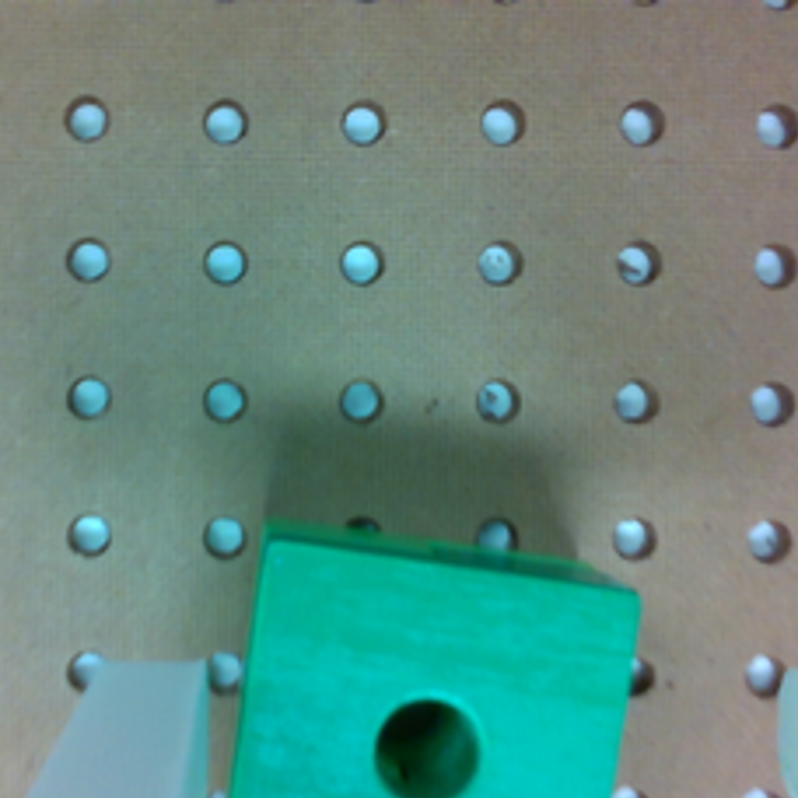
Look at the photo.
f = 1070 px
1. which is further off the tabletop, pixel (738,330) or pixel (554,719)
Pixel (554,719)
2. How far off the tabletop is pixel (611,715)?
About 0.032 m
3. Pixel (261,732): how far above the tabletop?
About 0.032 m
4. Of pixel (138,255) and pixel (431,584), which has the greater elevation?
Pixel (431,584)
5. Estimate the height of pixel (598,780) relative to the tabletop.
About 0.032 m
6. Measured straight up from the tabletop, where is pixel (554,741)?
About 0.032 m
